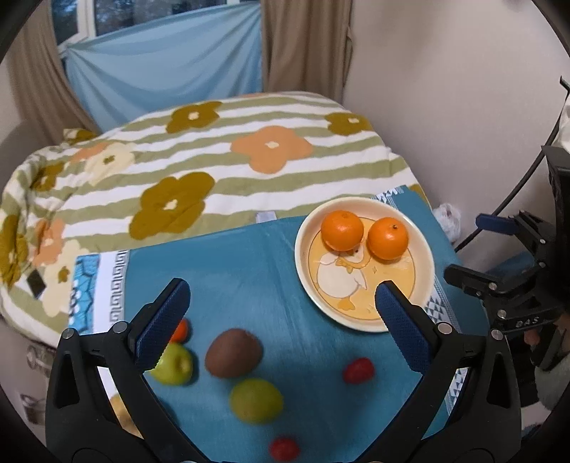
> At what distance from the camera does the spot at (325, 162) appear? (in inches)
28.3 inches from the camera.
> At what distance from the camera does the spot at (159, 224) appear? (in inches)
21.4 inches from the camera.
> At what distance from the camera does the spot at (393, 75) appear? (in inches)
31.0 inches from the camera.
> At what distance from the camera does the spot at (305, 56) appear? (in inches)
41.9 inches from the camera.
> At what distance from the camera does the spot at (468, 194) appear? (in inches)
24.0 inches from the camera.
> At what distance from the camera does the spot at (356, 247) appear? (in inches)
11.8 inches from the camera.
